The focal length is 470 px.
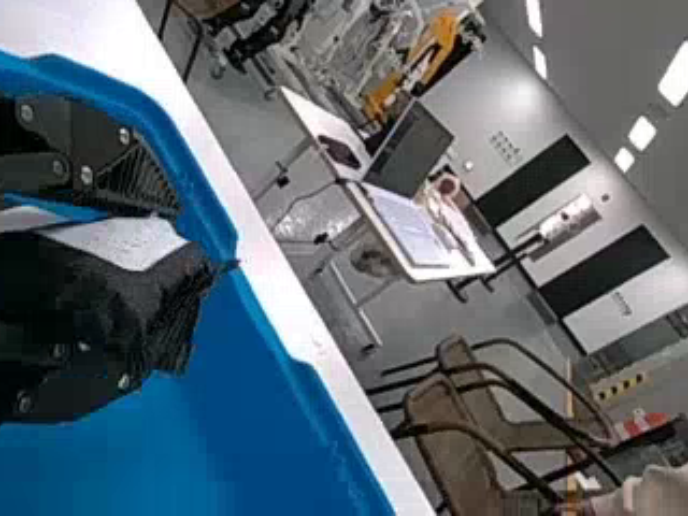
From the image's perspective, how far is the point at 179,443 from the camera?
253 millimetres

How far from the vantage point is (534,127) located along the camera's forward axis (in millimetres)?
7794

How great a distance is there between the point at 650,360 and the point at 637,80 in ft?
13.22

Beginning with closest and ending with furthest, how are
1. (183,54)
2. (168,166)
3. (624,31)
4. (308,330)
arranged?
(168,166) → (308,330) → (183,54) → (624,31)

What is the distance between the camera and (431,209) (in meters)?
1.61

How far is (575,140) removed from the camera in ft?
25.31

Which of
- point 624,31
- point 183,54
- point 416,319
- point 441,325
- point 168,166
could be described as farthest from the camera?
point 624,31

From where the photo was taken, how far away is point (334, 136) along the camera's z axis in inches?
48.98

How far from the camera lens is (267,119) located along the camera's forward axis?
319.8cm

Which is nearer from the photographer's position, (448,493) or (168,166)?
(168,166)

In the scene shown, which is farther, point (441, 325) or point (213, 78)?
point (441, 325)

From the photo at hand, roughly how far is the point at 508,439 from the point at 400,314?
135.5cm

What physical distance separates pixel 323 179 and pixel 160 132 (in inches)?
123.28

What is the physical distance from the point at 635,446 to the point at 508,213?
6.83 metres

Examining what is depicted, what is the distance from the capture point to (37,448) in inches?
7.93

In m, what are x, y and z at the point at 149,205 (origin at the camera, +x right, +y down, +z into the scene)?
(-0.066, -0.018, 0.157)

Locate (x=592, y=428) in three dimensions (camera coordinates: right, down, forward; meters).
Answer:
(0.865, 0.597, 1.647)

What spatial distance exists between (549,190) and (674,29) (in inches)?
166.11

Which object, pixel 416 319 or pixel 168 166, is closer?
pixel 168 166

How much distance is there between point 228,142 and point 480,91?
21.206ft

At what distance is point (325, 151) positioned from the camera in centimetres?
109.0

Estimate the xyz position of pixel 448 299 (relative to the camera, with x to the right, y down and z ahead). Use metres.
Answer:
(0.920, 0.372, 4.175)

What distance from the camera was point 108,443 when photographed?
0.23 meters
